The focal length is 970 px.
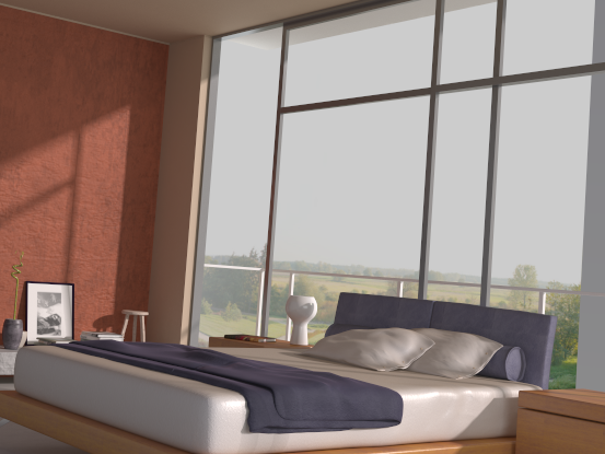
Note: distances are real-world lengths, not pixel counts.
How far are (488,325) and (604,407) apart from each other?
119 centimetres

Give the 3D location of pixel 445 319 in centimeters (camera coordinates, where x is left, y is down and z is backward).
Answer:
(-86, 56, -594)

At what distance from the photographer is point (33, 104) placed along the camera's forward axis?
8259mm

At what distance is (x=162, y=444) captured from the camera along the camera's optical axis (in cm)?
405

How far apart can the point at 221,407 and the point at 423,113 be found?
22.6 meters

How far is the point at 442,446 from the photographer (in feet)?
15.2

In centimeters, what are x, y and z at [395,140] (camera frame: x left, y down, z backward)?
(-245, -229, -2583)

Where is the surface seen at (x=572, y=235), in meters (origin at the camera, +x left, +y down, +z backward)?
(-7.03, 0.22, -25.86)

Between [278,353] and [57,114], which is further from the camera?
[57,114]

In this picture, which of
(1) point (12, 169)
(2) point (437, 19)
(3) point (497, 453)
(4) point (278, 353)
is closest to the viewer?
(3) point (497, 453)

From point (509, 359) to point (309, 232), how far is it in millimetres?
20326

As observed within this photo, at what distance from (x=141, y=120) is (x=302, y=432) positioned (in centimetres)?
543

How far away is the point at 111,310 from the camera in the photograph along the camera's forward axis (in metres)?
8.80

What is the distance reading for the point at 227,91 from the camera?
84.5 ft

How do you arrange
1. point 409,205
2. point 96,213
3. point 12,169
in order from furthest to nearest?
point 409,205
point 96,213
point 12,169

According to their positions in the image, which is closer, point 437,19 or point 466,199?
point 437,19

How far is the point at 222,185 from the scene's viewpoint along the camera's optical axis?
2564cm

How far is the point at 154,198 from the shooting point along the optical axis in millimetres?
9093

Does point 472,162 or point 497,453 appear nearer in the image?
point 497,453

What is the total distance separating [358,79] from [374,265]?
4.95 m

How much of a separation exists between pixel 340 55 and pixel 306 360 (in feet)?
68.9

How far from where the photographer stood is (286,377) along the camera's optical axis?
4269mm

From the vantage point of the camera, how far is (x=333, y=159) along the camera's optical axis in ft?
84.5
